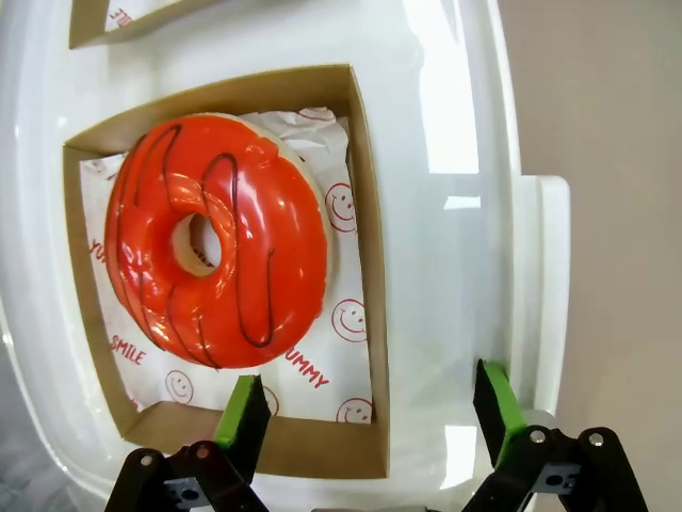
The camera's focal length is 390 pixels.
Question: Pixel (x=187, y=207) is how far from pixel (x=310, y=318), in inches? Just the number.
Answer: 2

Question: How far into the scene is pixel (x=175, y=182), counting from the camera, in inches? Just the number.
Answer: 5

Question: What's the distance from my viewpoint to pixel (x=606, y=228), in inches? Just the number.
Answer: 5

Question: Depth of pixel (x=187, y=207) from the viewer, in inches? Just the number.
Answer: 5

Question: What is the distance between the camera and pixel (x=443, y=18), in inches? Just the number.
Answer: 5

